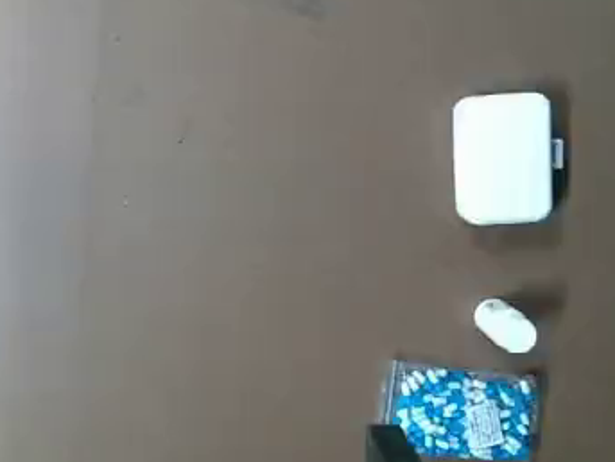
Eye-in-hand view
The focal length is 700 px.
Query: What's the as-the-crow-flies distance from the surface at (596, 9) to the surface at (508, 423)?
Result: Estimated: 37.3 cm.
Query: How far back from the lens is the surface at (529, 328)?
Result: Somewhere near 60.7 cm.
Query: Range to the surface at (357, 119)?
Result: The surface at (357, 119) sits about 61.0 cm away.
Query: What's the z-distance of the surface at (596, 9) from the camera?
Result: Close to 62.2 cm.
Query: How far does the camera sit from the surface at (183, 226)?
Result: 60.5 cm.
